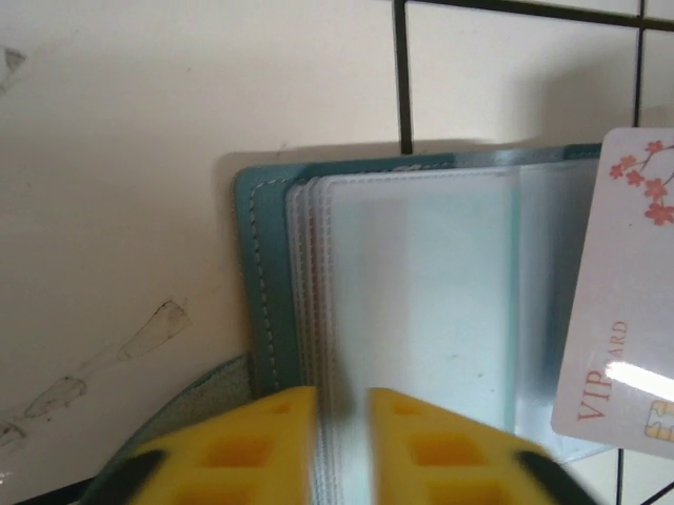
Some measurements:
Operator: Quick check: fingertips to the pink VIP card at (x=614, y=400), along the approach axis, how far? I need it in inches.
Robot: 0.6 inches.
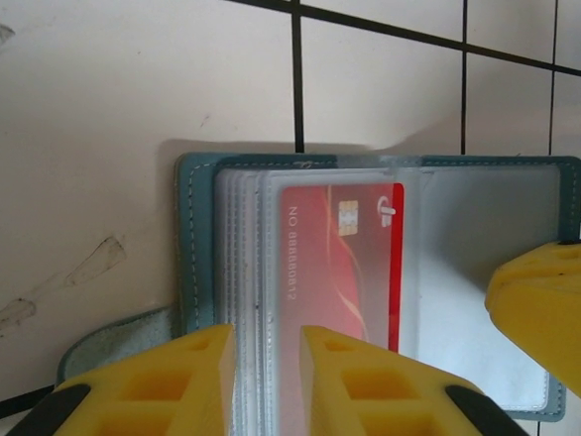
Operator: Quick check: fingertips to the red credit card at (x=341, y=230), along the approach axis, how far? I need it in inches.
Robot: 1.4 inches.
